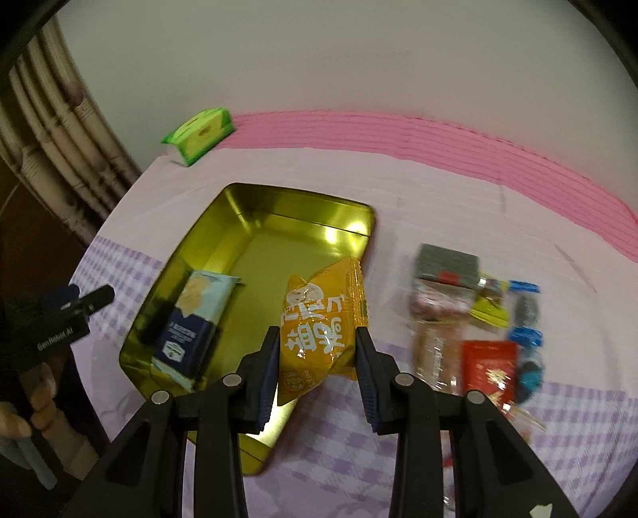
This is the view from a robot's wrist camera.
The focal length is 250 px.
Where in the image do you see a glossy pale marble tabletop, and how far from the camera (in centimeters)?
no glossy pale marble tabletop in view
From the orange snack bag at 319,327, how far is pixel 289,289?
~2.7 cm
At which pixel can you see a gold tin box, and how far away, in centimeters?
280,207, 26.8 cm
